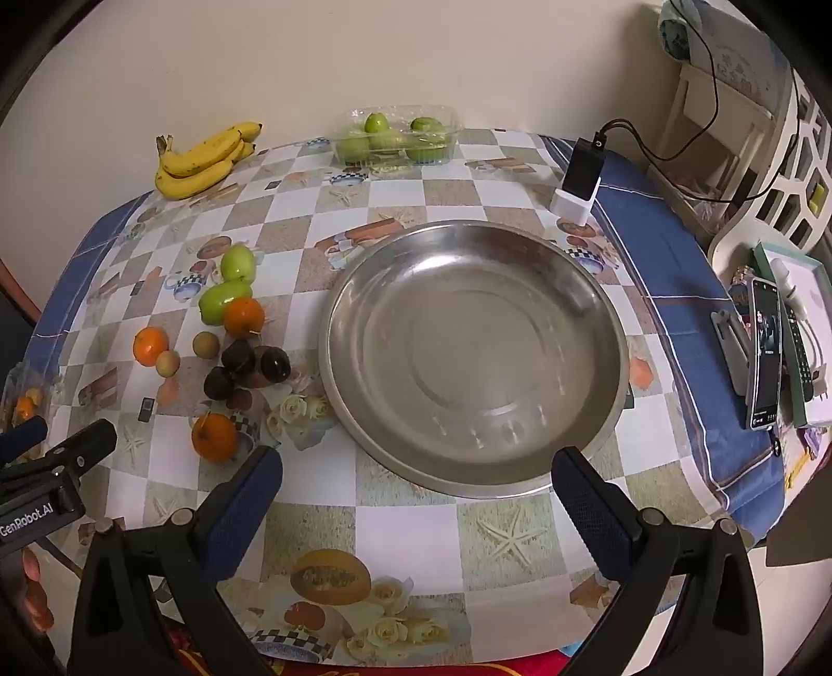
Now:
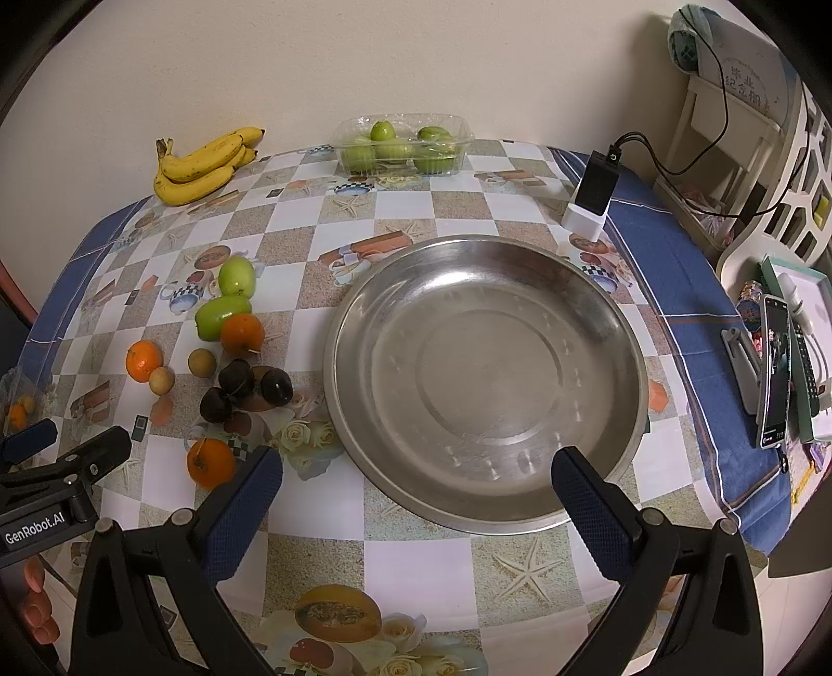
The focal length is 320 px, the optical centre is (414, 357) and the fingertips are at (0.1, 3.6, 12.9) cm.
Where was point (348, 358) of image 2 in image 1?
[341, 337]
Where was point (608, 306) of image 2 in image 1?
[590, 286]
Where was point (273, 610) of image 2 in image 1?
[270, 575]
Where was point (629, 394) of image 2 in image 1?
[610, 368]
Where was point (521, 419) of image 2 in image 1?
[506, 392]
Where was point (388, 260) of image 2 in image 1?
[378, 245]
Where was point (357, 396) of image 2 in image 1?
[350, 371]
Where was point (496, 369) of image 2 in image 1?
[482, 345]
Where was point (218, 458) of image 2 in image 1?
[222, 431]
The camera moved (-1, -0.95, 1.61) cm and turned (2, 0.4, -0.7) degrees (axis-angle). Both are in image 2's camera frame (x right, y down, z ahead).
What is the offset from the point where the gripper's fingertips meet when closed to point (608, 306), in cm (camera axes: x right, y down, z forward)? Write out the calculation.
In image 1: (590, 286)
Lens distortion: too large to triangulate
Depth ≈ 23.0 cm
Right of the camera ≈ 16.2 cm
Down from the camera ≈ -4.3 cm
From the fingertips = (right, down, depth) - fingertips = (16.2, -4.3, 23.0) - (0.1, 3.6, 12.9) = (16.1, -7.9, 10.1) cm
Would the fingertips close on that exact spot? no
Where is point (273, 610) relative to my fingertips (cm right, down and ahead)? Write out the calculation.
In image 1: (270, 575)
Lens distortion: too large to triangulate
Depth ≈ 14.3 cm
Right of the camera ≈ -9.1 cm
Down from the camera ≈ 16.4 cm
From the fingertips = (right, down, depth) - fingertips = (-9.1, 16.4, 14.3) - (0.1, 3.6, 12.9) = (-9.2, 12.8, 1.4) cm
Would the fingertips close on that exact spot? no
